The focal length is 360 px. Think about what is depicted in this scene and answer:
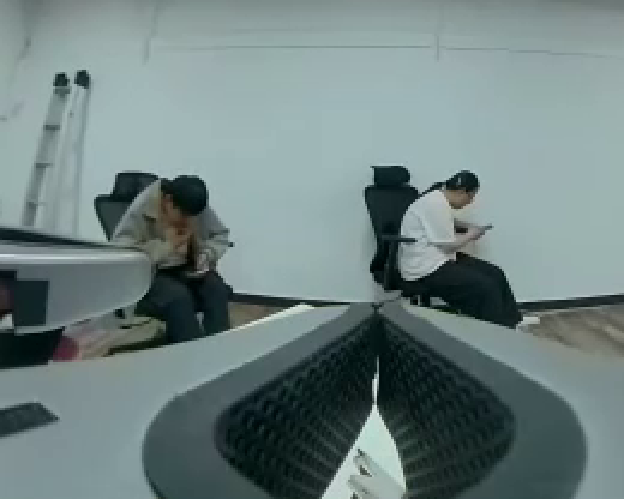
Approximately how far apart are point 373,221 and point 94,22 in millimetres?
3098

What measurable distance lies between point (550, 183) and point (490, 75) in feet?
3.145

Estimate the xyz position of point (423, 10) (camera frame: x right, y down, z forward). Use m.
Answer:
(0.825, -1.786, 2.244)

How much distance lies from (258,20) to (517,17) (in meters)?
2.122

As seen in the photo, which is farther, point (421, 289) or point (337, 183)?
point (337, 183)

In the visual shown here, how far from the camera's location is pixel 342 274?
276.8 centimetres

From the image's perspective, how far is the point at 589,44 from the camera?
2.032m

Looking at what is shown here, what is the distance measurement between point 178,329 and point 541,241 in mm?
2441

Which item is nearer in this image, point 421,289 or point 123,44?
point 421,289

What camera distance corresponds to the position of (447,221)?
2.099 metres

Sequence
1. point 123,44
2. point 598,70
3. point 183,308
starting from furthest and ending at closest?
point 123,44 → point 598,70 → point 183,308

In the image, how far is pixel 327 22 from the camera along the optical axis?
94.40 inches

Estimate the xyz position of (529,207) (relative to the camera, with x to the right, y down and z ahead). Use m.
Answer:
(1.601, -0.232, 2.415)

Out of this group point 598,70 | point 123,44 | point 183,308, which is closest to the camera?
point 183,308

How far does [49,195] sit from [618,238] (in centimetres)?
472.8

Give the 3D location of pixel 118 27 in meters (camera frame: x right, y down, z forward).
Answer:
(-1.835, -1.826, 2.719)

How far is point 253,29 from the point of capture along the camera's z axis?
2509 mm

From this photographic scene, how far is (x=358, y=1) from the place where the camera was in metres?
2.317

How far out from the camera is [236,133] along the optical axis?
2.688 meters

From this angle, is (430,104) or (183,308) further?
(430,104)

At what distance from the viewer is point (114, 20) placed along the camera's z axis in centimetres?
271.6

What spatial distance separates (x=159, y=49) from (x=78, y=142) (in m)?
1.127

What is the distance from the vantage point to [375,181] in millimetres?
2446
